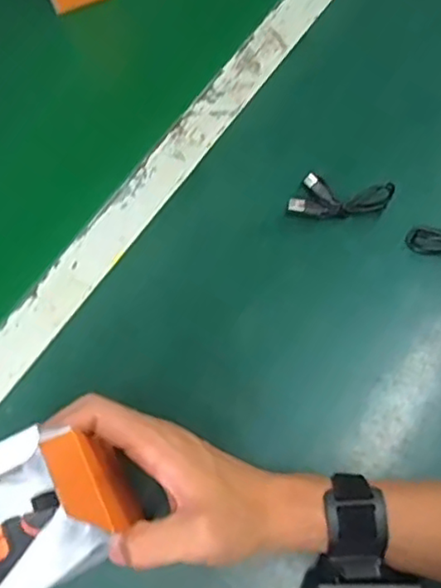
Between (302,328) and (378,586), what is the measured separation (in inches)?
7.17

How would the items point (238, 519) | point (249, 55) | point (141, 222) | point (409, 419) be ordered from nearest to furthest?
point (238, 519), point (409, 419), point (141, 222), point (249, 55)

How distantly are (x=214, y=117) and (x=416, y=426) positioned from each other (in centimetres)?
29.8

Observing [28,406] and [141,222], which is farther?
[141,222]

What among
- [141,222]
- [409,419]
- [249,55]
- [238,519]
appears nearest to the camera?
[238,519]

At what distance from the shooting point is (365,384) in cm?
45.2

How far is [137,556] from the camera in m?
0.331

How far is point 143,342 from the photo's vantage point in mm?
459

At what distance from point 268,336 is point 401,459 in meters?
0.127

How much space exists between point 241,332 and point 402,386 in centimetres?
12.3

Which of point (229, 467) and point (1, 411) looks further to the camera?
point (1, 411)

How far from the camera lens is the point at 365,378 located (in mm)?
454

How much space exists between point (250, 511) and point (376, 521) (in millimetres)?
75

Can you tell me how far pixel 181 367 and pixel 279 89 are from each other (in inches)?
9.54

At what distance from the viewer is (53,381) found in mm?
456

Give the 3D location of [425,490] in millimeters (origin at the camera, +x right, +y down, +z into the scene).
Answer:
(127, 122, 384)

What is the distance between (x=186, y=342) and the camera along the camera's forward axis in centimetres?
46.4

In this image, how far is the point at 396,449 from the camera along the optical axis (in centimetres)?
43.4

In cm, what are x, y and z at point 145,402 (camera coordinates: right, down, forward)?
(-5.2, 7.7, 44.5)

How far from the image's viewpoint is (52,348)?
0.474 meters

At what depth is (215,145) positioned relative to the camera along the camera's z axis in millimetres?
520

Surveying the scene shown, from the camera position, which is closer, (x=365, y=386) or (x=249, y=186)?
(x=365, y=386)

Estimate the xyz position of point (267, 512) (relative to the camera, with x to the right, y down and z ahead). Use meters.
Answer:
(0.028, 0.128, 0.369)
